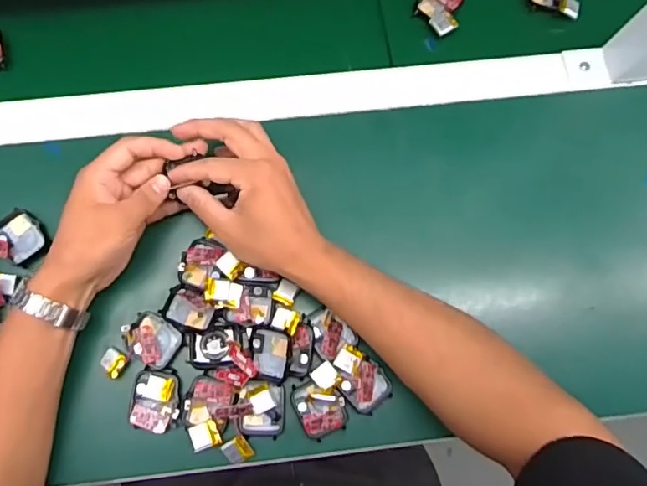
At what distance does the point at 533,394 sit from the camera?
15.17 inches

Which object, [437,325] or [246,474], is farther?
[246,474]

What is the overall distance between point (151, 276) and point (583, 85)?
1.426 ft

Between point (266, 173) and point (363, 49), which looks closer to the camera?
point (266, 173)

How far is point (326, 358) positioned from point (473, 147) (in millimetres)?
236

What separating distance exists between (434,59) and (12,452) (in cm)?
49.0

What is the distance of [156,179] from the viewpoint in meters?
0.419

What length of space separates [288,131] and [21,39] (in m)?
0.268

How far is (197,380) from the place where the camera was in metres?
0.429

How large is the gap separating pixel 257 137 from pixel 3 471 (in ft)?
1.007

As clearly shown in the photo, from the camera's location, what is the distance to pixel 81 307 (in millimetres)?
401

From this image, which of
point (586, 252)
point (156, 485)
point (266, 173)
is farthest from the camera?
point (156, 485)

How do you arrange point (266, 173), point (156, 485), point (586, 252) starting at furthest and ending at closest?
point (156, 485) > point (586, 252) > point (266, 173)

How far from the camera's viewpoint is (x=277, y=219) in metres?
0.395

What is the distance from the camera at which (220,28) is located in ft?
1.728

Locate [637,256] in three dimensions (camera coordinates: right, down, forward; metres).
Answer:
(0.271, 0.012, 0.479)

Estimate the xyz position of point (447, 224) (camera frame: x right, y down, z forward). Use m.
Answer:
(0.111, -0.017, 0.487)

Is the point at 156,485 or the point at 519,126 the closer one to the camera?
the point at 519,126

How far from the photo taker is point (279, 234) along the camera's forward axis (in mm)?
396

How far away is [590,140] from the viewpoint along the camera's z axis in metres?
0.511

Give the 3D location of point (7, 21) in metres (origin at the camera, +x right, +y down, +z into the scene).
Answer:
(-0.298, -0.209, 0.484)

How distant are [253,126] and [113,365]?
0.225m

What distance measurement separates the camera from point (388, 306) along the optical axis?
0.400 meters
